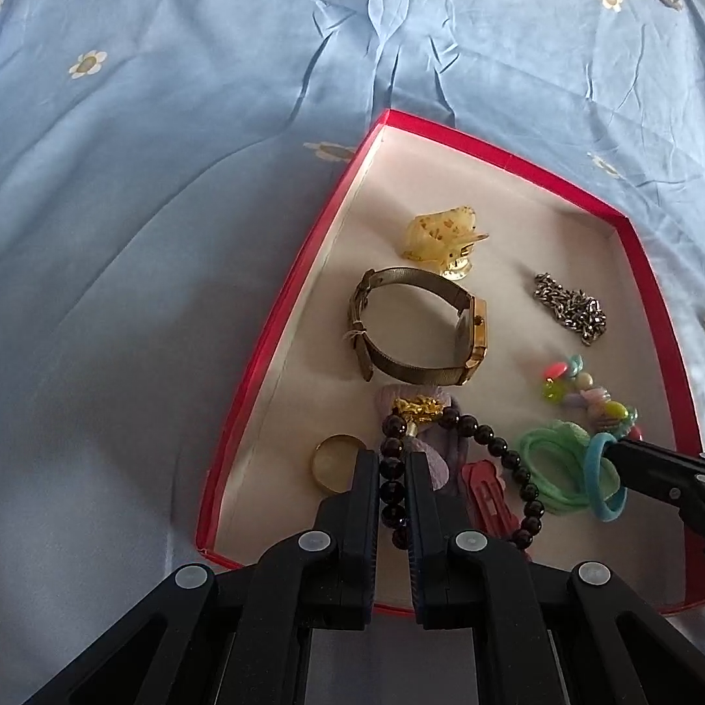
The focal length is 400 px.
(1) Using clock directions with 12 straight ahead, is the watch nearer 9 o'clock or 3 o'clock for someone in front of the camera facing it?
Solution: 9 o'clock.
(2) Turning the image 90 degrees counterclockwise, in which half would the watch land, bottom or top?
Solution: Top.
